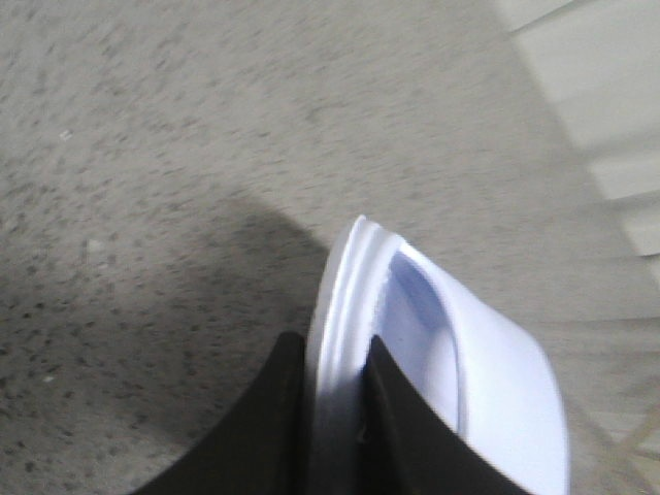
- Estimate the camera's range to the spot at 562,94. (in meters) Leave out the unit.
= 0.481
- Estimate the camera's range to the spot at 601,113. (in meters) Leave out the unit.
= 0.499
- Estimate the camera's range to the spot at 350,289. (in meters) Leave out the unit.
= 0.104
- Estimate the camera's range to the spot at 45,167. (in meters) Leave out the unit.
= 0.157
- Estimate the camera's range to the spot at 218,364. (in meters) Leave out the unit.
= 0.189
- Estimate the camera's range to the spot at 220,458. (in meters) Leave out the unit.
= 0.068
